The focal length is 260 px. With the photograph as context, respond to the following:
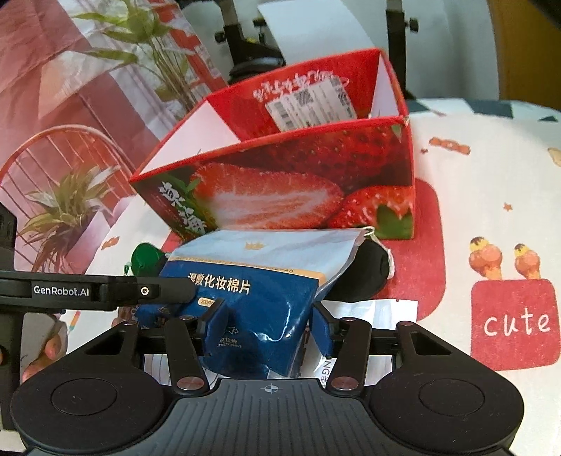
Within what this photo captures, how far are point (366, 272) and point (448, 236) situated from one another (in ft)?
0.317

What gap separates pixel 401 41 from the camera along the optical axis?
0.577 m

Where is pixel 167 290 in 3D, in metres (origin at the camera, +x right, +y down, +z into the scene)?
(-0.066, 0.029, 0.163)

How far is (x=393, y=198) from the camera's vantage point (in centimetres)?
19.6

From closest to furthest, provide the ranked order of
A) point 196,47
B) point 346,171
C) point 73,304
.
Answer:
point 73,304 < point 346,171 < point 196,47

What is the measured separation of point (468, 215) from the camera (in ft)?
0.692

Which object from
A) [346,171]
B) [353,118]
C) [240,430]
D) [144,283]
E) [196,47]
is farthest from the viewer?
[196,47]

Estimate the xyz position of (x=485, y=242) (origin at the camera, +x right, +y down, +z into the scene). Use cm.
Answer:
(20.7, -0.3, 18.6)

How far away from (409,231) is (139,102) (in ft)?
2.332

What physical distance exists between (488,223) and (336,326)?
224 millimetres

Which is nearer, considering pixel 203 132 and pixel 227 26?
pixel 203 132

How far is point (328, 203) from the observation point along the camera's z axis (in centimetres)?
22.6

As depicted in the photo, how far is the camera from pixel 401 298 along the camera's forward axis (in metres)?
0.202

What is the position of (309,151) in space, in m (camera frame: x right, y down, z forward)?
(0.031, -0.070, 0.185)

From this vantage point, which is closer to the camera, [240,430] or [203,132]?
[240,430]

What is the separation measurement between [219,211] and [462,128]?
0.371m

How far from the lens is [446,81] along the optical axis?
804mm

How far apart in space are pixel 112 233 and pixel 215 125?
1.141 feet

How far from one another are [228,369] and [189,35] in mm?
983

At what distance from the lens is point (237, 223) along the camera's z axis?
29.4 cm

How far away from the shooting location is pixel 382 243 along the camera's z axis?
9.52 inches

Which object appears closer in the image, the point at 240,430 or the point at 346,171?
the point at 240,430

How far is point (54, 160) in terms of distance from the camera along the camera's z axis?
0.408 m
